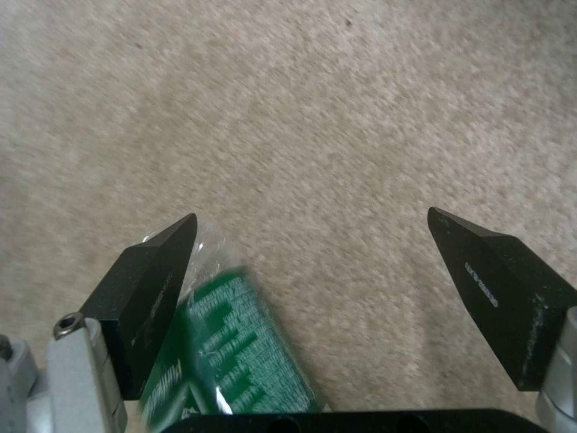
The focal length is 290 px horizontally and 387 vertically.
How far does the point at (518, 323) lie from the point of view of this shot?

3.2in

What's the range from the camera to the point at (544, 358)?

3.0in

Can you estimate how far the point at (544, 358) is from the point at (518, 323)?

0.3in

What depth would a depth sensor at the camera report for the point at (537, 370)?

3.1in

